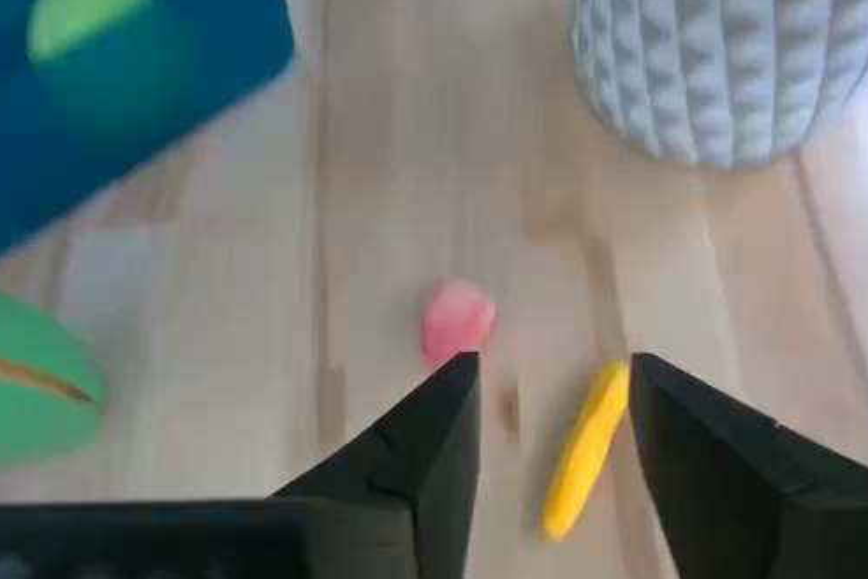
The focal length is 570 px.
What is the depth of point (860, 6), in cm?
16.2
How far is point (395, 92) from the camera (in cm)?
26.0
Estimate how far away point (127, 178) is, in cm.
23.9
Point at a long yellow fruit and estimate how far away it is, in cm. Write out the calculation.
Location: (590, 440)
Endpoints: (551, 537), (622, 362)
Size in the image = √((622 − 551)² + (537 − 362)²) = 189 px
True size ≈ 6.7 cm
Depth = focal length × true size / size in the image = 570 × 6.7 / 189 = 20.2 cm
